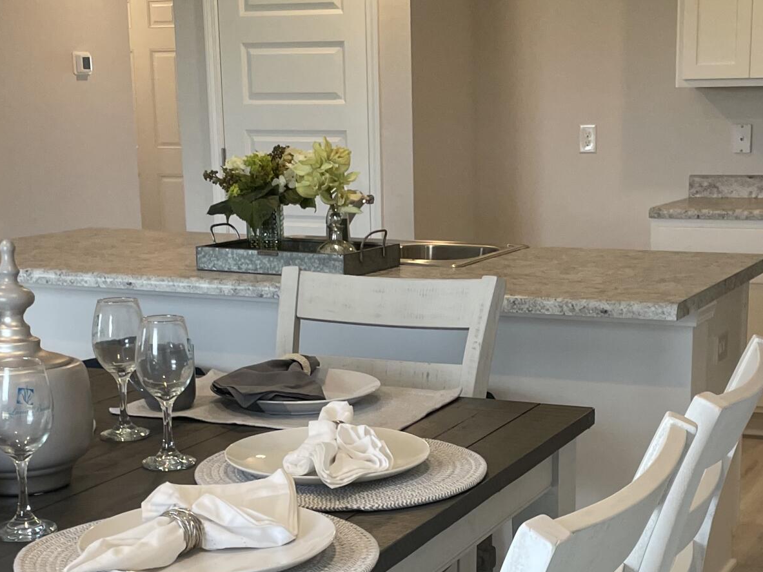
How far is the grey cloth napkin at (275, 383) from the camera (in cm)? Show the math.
Edges: (211, 386), (323, 392)
True span ≈ 18.7 cm
Span in pixels = √((323 - 211)² + (392 - 386)²) = 112 px
Focal length ≈ 1450 px
Distance = focal length × true span / span in pixels = 1450 × 18.7 / 112 = 242.1 cm
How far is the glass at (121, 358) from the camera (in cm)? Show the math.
Edges: (116, 296), (122, 441)
True span ≈ 21.1 cm
Span in pixels = √((122 - 116)² + (441 - 296)²) = 145 px
Distance = focal length × true span / span in pixels = 1450 × 21.1 / 145 = 211.0 cm
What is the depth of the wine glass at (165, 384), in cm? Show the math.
Edges: (163, 315), (165, 472)
True span ≈ 21.9 cm
Span in pixels = √((165 - 163)² + (472 - 315)²) = 157 px
Distance = focal length × true span / span in pixels = 1450 × 21.9 / 157 = 202.3 cm
